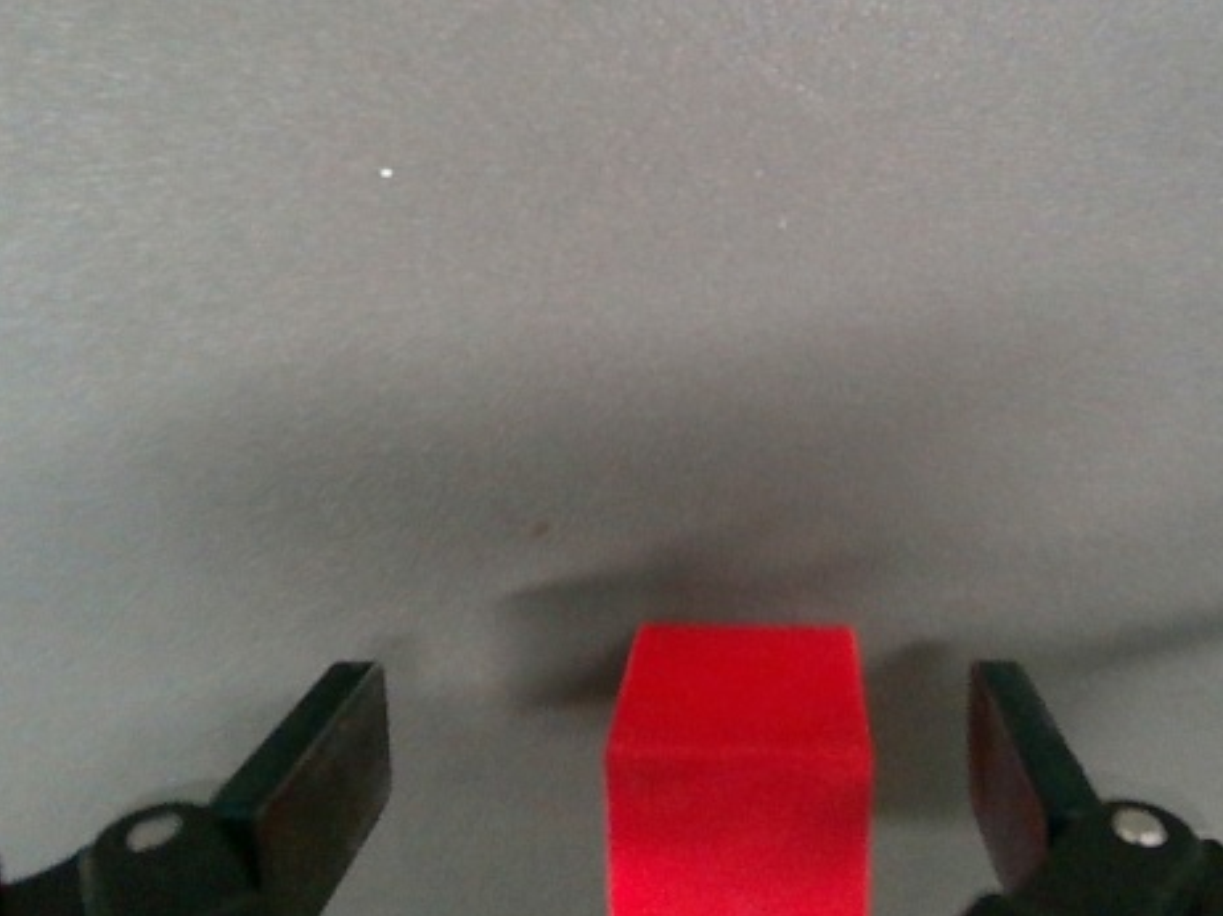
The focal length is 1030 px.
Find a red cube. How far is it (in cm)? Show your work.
Location: (737, 753)
Edge pixels: (610, 798), (869, 798)
Apparent size = 869 - 610 = 259 px
Real size ≈ 3.2 cm
Distance = focal length × real size / apparent size = 1030 × 3.2 / 259 = 12.7 cm
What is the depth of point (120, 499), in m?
0.16
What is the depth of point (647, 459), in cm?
15.9
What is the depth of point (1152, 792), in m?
0.17
